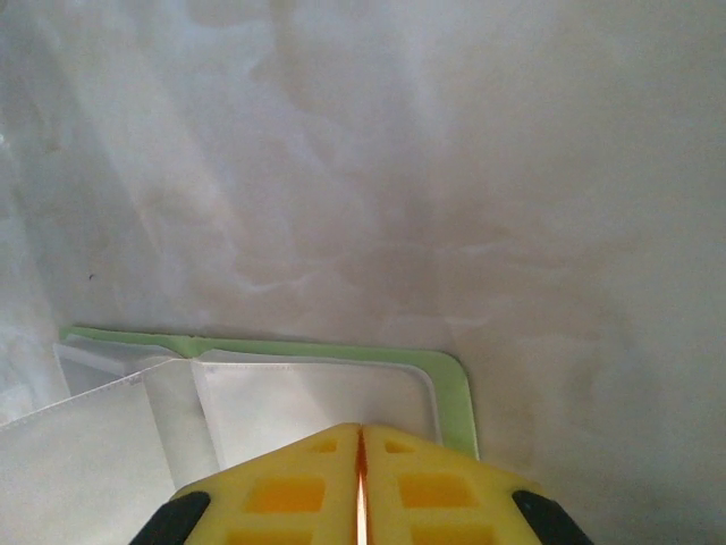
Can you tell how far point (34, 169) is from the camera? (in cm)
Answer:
14.9 centimetres
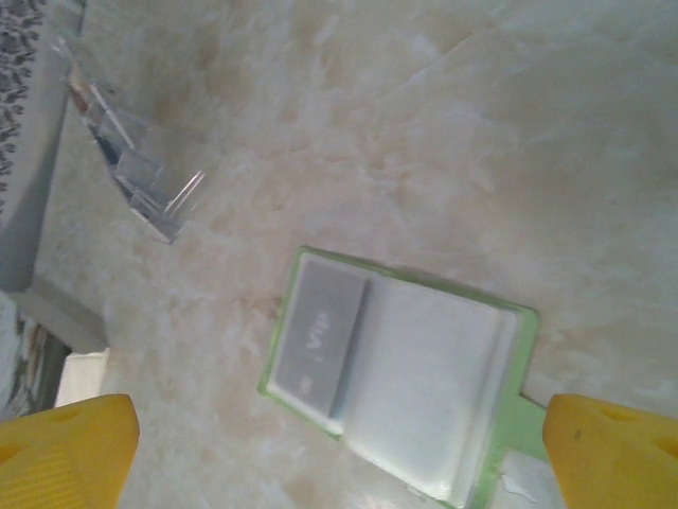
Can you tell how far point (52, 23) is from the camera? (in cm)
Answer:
64.8 centimetres
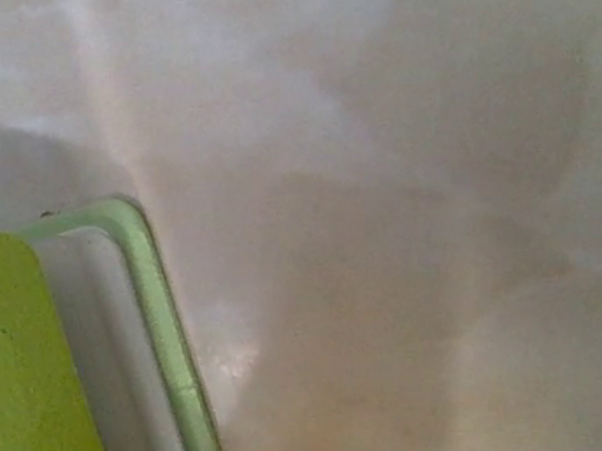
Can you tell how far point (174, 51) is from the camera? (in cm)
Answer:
7.9 centimetres
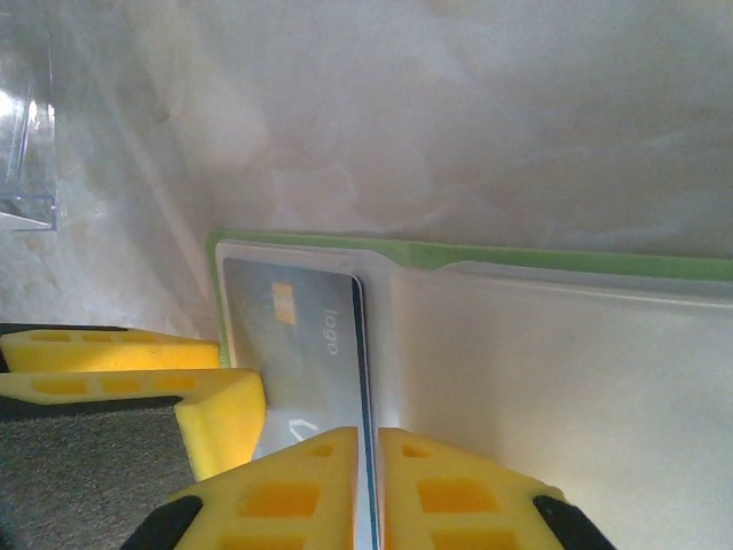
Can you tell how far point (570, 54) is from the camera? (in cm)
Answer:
6.7 centimetres
